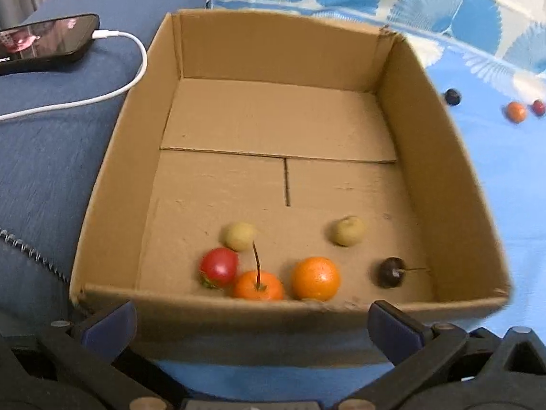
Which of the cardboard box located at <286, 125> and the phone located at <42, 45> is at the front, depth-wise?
That would be the phone.
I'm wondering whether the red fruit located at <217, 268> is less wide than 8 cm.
yes
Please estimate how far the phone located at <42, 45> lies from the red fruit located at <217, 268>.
~24.5 cm
